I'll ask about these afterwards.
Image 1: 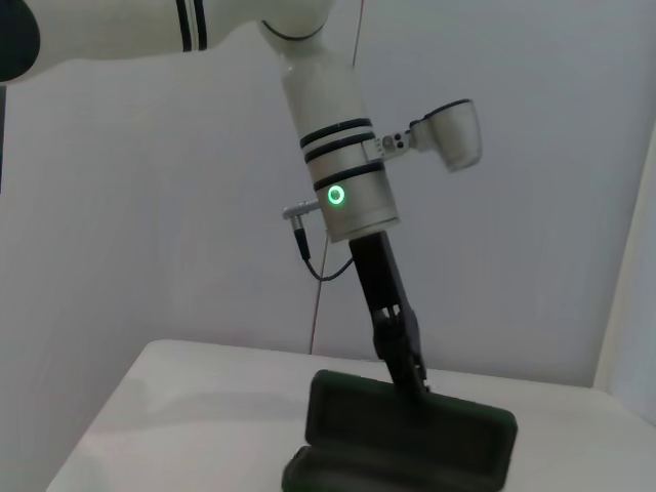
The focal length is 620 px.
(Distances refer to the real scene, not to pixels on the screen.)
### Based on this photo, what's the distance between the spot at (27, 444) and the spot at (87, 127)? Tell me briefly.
Estimated: 395 mm.

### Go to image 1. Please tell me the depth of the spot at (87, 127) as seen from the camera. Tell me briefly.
It's roughly 696 mm from the lens.

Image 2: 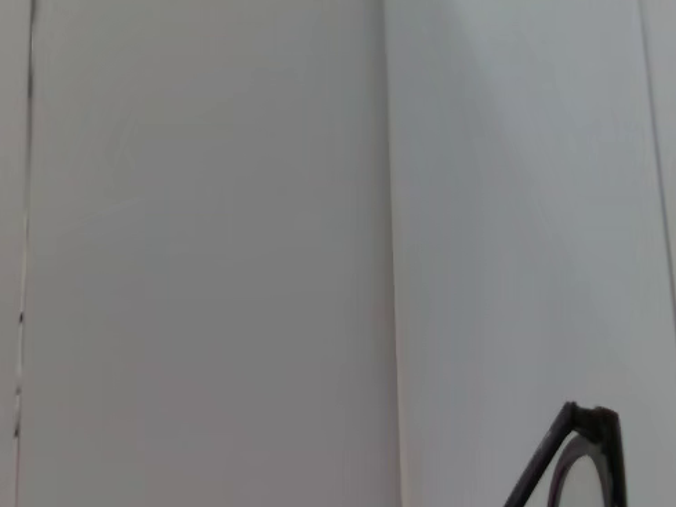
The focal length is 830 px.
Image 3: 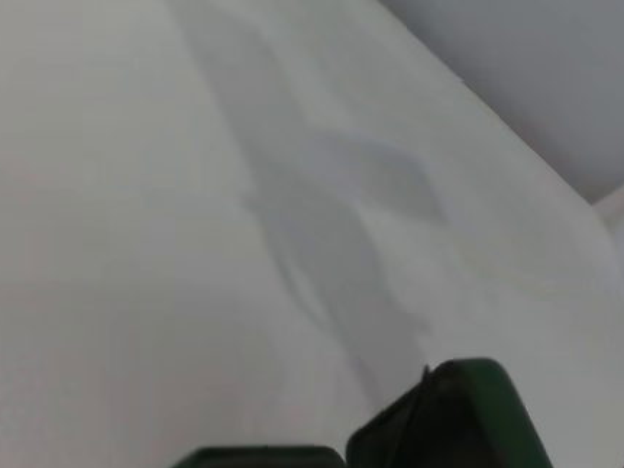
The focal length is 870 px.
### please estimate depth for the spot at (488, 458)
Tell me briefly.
Approximately 214 mm.

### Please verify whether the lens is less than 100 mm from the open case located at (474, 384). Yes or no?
No.

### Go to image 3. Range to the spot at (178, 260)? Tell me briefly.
283 mm.

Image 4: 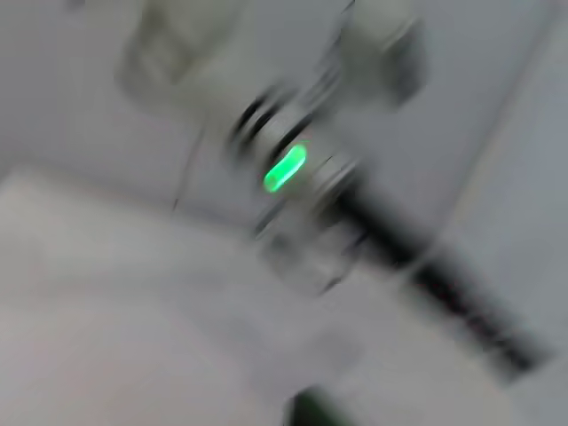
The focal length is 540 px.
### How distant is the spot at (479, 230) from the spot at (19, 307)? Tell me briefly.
Just about 525 mm.

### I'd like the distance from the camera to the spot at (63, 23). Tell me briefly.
596 mm or so.

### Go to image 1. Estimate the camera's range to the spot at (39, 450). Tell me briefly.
Roughly 771 mm.

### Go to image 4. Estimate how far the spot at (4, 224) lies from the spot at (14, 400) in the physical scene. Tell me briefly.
I get 298 mm.

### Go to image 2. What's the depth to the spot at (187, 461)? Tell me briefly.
Estimated at 784 mm.

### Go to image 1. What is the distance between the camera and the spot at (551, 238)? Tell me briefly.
Estimated at 780 mm.

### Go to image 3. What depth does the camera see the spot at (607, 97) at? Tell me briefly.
Roughly 582 mm.

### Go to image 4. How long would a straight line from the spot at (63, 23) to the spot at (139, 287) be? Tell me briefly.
Straight line: 302 mm.

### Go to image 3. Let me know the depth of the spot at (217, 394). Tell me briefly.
Approximately 260 mm.

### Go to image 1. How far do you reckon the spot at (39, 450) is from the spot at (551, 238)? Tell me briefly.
I get 687 mm.

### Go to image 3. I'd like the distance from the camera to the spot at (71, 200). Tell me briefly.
The spot at (71, 200) sits about 266 mm away.

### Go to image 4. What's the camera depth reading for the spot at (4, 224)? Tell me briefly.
625 mm from the camera.

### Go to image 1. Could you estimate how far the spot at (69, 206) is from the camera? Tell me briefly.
The camera is 714 mm from the spot at (69, 206).

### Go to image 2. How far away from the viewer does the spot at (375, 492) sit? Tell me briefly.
Roughly 860 mm from the viewpoint.

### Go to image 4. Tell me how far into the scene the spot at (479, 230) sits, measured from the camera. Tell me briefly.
The camera is 682 mm from the spot at (479, 230).

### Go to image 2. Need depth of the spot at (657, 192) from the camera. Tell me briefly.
The camera is 566 mm from the spot at (657, 192).

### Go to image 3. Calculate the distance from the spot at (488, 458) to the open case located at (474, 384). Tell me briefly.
About 19 mm.

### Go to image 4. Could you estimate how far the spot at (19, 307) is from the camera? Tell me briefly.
Looks like 496 mm.

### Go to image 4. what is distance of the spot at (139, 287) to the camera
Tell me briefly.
About 597 mm from the camera.

